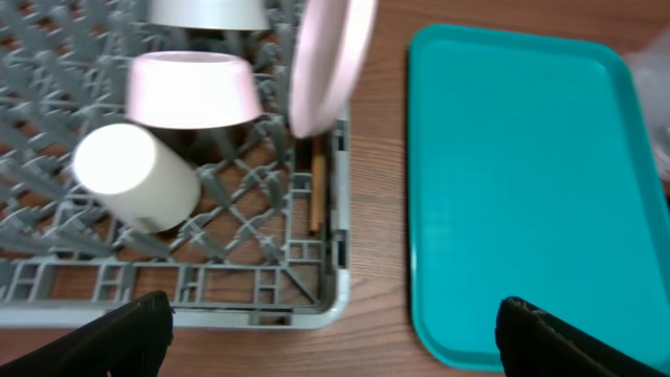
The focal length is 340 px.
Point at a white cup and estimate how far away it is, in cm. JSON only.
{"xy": [130, 179], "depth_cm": 24.1}
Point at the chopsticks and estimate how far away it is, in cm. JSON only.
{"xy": [317, 192], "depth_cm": 34.2}
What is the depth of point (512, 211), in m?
0.387
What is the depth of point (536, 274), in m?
0.365
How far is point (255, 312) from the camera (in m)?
0.234
